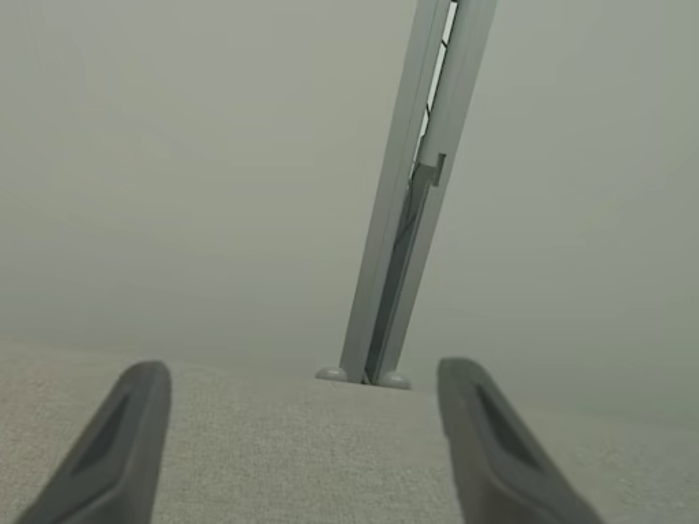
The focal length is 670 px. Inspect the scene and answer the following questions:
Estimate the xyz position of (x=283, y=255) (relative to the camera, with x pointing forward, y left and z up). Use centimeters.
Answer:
(73.1, 7.2, 0.6)

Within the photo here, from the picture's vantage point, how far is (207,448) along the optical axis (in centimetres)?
35.3

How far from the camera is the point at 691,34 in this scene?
69.7 cm

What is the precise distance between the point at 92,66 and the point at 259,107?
16.5 centimetres

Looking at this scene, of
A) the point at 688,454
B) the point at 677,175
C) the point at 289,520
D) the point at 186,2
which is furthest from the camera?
the point at 677,175

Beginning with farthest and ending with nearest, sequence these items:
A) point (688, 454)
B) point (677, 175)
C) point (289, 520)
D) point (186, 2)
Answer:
point (677, 175) > point (186, 2) > point (688, 454) > point (289, 520)

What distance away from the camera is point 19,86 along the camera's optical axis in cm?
65.8

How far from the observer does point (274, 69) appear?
2.208 ft

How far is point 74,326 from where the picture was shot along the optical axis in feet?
2.422

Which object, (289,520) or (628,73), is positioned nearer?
(289,520)

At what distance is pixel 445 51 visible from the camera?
2.269ft

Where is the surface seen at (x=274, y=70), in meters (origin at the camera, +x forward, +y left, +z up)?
(0.673, 0.074, 0.185)

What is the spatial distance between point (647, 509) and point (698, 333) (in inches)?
19.07

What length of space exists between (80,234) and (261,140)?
22.0cm

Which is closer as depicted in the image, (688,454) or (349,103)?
(688,454)

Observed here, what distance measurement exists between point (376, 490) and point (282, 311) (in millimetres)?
422

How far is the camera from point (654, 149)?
0.730 metres

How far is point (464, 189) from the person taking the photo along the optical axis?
2.408 ft

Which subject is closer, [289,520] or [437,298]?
[289,520]

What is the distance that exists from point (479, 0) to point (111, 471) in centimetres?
67.7

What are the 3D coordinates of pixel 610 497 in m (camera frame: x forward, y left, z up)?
(0.382, -0.151, -0.136)

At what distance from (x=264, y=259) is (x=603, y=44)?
40.4cm

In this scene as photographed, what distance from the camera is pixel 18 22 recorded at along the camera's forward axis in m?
0.641
